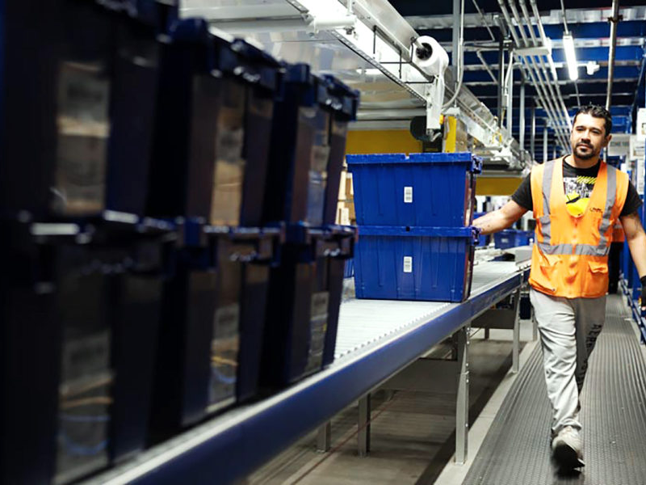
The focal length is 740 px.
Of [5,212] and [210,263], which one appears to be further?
[210,263]

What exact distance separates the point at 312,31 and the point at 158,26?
2645 millimetres

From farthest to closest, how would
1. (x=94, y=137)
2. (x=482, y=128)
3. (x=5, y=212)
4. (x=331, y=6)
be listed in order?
(x=482, y=128), (x=331, y=6), (x=94, y=137), (x=5, y=212)

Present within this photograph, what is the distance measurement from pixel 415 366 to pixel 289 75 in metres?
2.86

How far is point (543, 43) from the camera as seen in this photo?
872 cm

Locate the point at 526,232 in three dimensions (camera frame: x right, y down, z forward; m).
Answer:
(4.34, -0.21, 15.72)

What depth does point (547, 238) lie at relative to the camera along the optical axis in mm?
3809

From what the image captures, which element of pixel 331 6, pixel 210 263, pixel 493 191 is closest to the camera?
pixel 210 263

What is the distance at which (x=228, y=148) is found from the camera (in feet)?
4.46

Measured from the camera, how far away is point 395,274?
3802 millimetres

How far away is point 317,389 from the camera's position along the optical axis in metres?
1.75

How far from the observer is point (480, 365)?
713 centimetres

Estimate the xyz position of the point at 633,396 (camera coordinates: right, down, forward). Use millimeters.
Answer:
(2290, 1135, 5458)

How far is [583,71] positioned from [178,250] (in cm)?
1260

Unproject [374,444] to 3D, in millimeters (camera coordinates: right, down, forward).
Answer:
(322, 1271, 4629)

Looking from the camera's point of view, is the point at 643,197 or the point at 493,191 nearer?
the point at 643,197

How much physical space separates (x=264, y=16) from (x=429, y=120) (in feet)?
6.24

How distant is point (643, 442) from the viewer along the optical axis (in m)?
4.25

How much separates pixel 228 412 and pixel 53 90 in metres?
0.75

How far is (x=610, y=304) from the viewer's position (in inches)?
469

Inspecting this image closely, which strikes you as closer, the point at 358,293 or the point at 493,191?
the point at 358,293

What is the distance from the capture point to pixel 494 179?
586 inches

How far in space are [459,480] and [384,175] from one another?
1.61 m
